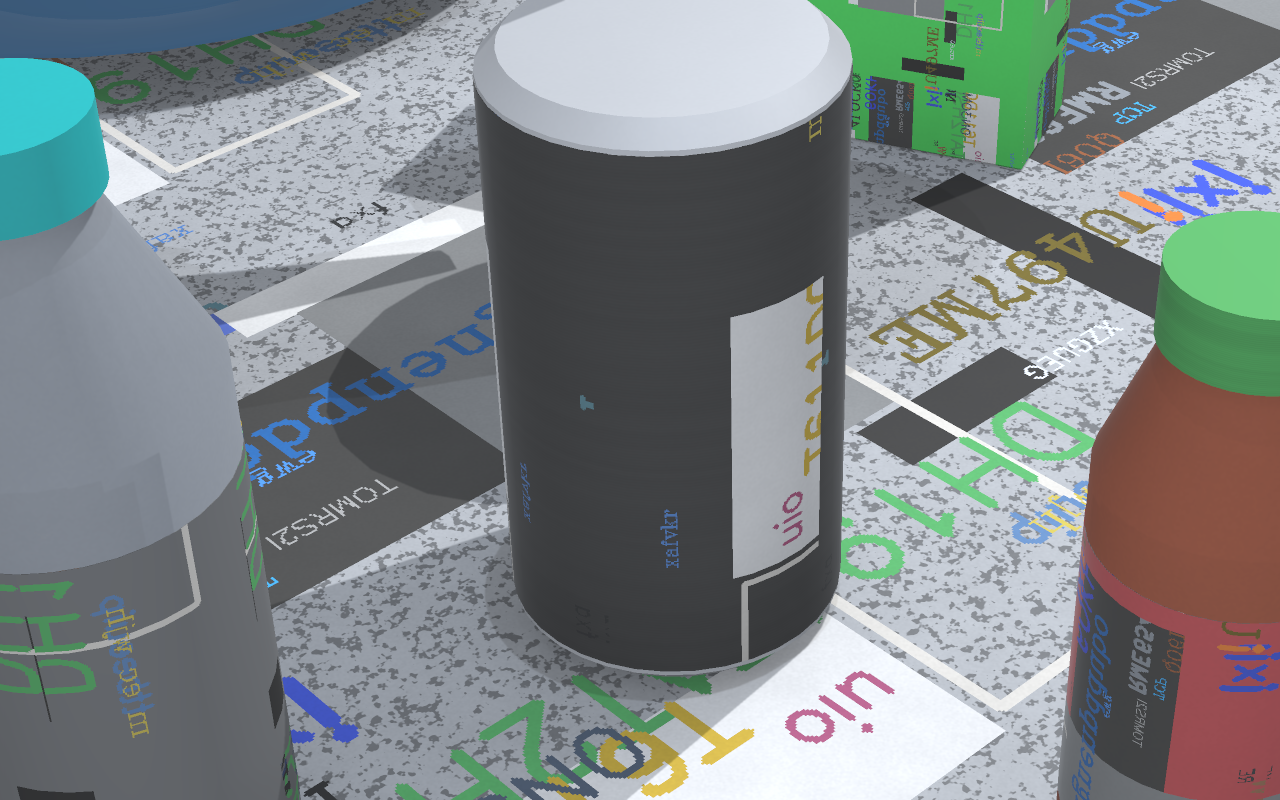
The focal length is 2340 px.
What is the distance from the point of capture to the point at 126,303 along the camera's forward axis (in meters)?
0.34

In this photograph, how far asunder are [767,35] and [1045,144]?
22.9 centimetres

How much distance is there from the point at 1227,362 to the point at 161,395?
15.3cm

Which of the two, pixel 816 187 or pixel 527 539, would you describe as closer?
pixel 816 187

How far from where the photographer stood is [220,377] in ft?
1.15

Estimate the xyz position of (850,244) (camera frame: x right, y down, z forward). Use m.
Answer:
(0.052, -0.038, 0.579)

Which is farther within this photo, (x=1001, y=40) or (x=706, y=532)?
(x=1001, y=40)

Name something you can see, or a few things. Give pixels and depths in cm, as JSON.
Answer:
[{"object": "can", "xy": [669, 320], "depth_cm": 39.9}]

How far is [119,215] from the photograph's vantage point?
0.34m

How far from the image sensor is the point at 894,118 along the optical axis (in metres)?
0.61

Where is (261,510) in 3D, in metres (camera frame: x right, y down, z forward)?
(-0.081, 0.024, 0.499)

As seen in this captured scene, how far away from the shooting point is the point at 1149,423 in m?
0.35

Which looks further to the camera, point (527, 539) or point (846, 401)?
point (846, 401)

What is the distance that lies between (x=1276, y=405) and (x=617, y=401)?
0.396ft

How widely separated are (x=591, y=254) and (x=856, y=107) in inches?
9.31

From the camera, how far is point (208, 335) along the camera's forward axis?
353 millimetres

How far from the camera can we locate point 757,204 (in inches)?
15.37

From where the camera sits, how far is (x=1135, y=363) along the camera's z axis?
21.00 inches
